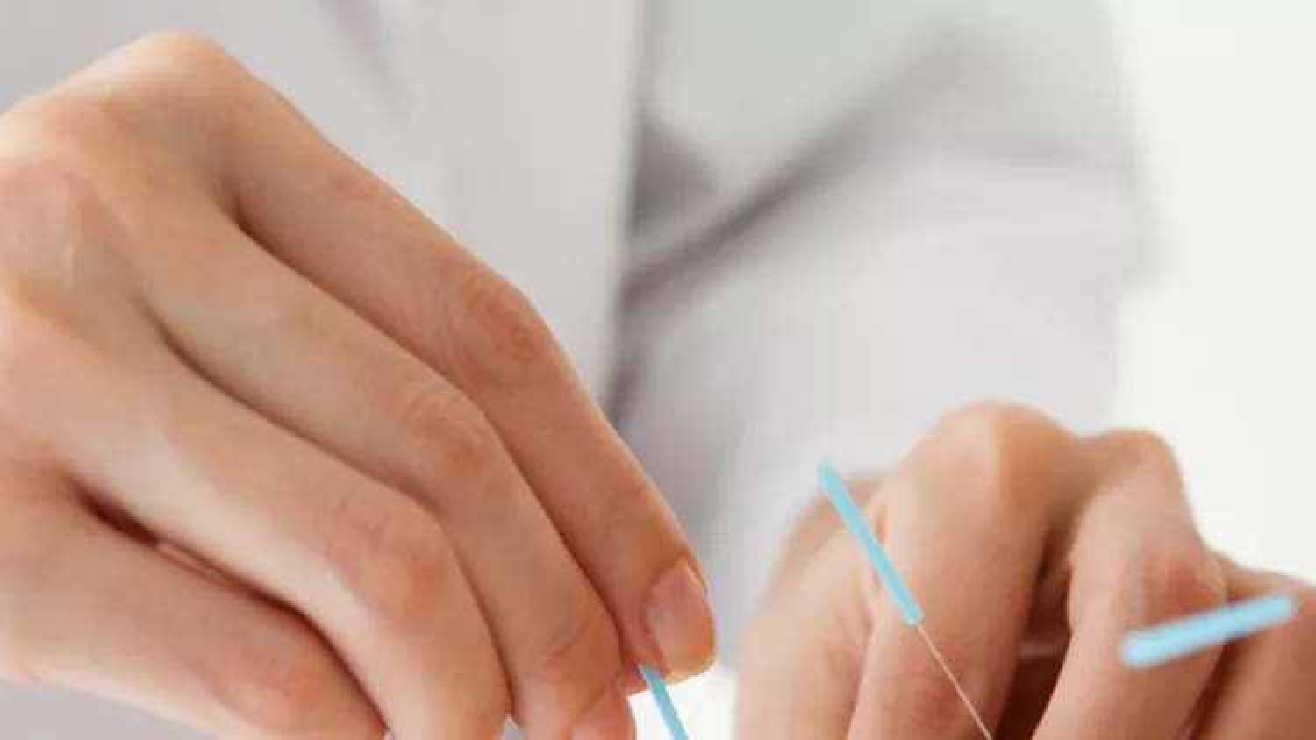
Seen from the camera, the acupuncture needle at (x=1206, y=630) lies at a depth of 9.0 inches.
